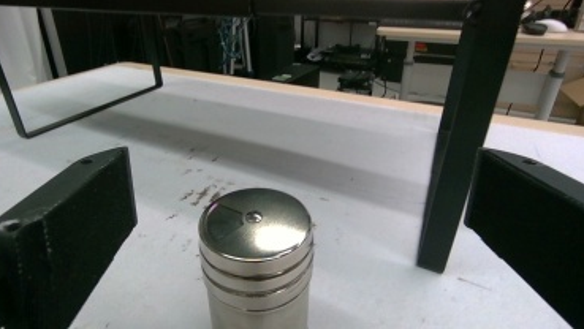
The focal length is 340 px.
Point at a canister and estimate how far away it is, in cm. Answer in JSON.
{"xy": [257, 258], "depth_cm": 10.5}
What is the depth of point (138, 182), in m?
0.288
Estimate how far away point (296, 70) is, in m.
1.882
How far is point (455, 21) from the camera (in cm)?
15.1
